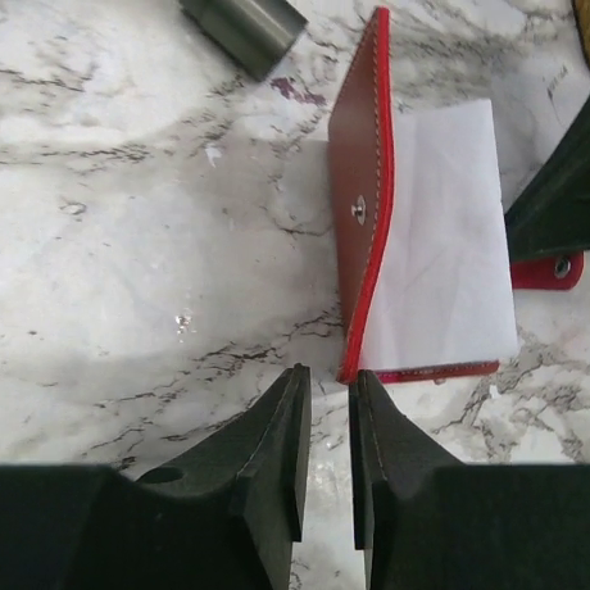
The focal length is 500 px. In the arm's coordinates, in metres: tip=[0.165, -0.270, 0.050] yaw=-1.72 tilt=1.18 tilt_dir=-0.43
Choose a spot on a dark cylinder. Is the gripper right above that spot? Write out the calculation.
Dark cylinder: at (258, 31)
Spot straight below the gripper: (270, 386)
Gap right in the picture ≈ -0.022 m
Gap up in the picture ≈ 0.122 m
Picture right, in the arm's axes = (cos(yaw), sin(yaw)) = (cos(-1.72), sin(-1.72)) = (-0.149, -0.989)
Picture up, in the arm's axes = (-sin(yaw), cos(yaw)) = (0.989, -0.149)
Move = gap right * picture right + gap up * picture up = -0.022 * (-0.149, -0.989) + 0.122 * (0.989, -0.149) = (0.124, 0.004) m
Target = tip + move = (0.165, -0.270) + (0.124, 0.004) = (0.289, -0.266) m
Length of the move = sqrt(0.124^2 + 0.004^2) = 0.124 m
Lined up (within 0.02 m)? 0.124 >= 0.02, so no
